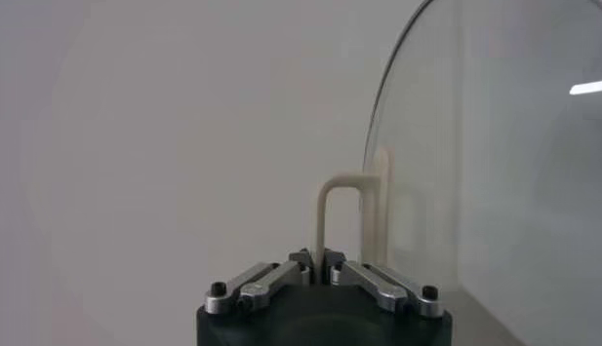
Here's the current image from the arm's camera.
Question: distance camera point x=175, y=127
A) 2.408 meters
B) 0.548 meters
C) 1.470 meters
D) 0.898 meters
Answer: B

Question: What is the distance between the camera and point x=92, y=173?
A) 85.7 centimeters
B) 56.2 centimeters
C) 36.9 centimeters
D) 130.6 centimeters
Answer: B

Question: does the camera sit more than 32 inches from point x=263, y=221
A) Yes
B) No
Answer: B

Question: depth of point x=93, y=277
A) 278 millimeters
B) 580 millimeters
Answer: B

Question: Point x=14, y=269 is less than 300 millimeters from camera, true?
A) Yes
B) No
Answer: B

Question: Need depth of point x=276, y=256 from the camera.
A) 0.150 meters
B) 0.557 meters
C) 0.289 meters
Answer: B

